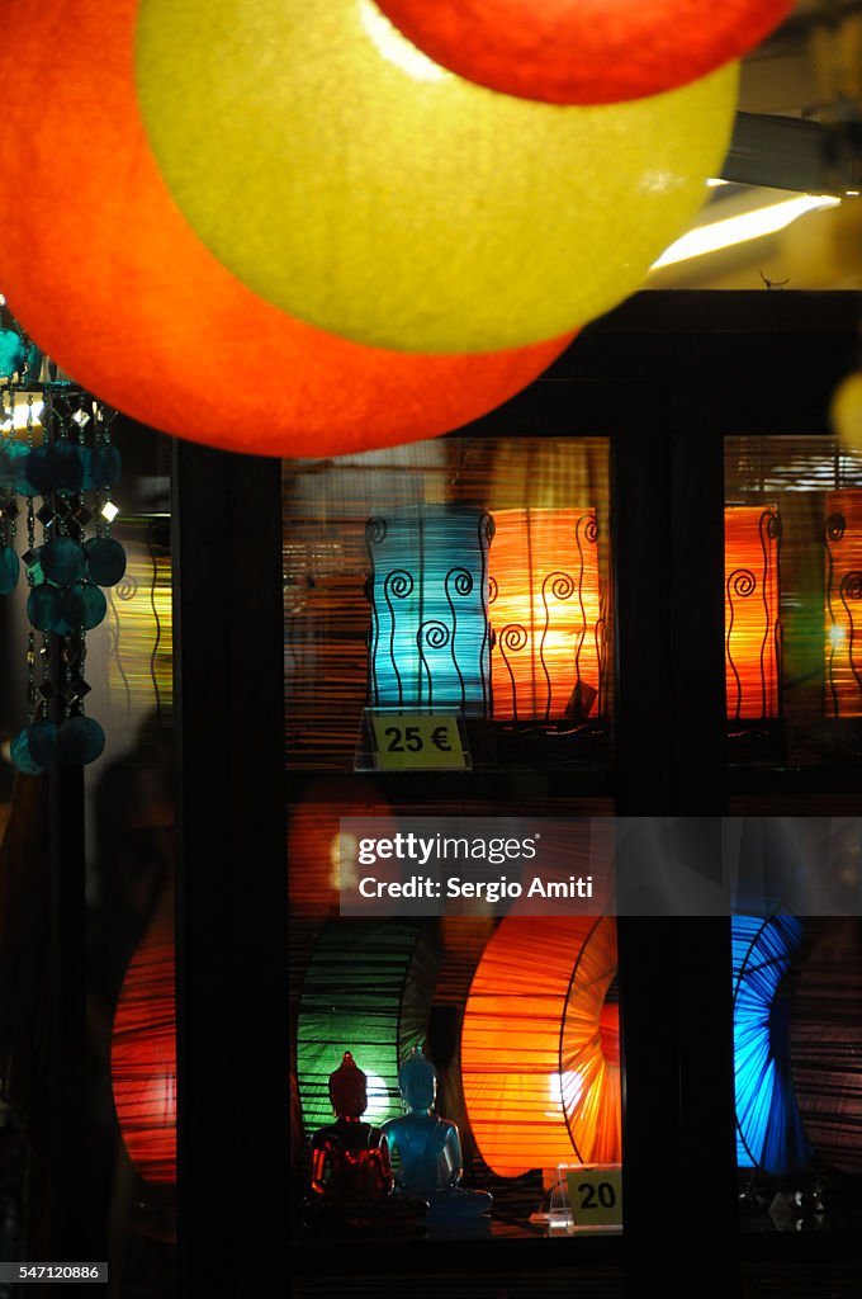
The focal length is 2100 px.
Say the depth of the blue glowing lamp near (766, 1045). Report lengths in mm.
2515 millimetres, roughly.

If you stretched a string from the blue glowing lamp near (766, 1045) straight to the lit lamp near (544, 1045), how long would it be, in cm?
Around 26.7 centimetres, point to point.

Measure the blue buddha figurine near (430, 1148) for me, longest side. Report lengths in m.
It comes to about 0.192 metres.

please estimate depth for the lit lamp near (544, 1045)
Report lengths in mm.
That's 2497 millimetres.

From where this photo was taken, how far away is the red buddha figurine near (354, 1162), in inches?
I'd estimate 95.6 inches.

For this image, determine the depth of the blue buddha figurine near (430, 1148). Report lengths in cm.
Its depth is about 244.7 centimetres.

